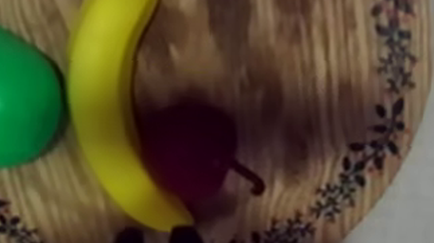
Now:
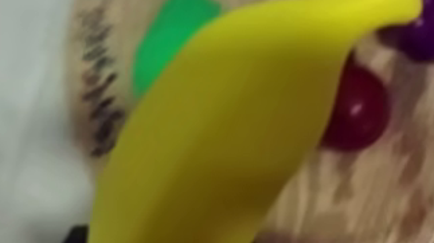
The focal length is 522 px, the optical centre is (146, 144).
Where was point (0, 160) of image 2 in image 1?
out of view
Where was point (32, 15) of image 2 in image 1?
out of view
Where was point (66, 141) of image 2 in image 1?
out of view
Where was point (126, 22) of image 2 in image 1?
out of view
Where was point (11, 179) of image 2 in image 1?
out of view
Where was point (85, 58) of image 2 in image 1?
out of view
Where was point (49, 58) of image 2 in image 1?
out of view
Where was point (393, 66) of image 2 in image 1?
out of view
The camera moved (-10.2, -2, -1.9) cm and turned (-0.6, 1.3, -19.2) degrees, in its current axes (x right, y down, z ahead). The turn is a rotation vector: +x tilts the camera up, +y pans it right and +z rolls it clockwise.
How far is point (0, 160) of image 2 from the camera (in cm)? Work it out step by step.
Match in image 1: out of view, so can't triangulate
Estimated depth ≈ 37.4 cm
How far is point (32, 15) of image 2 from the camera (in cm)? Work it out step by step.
Match in image 1: out of view, so can't triangulate
Estimated depth ≈ 34.7 cm
